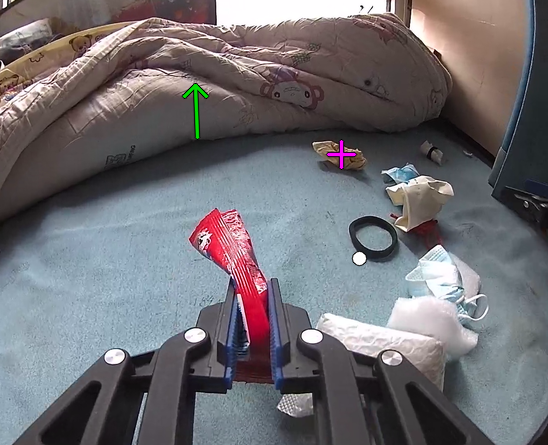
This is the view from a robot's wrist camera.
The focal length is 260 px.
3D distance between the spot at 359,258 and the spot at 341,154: 17.2cm.
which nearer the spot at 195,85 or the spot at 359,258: The spot at 359,258.
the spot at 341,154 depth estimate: 33.8cm.
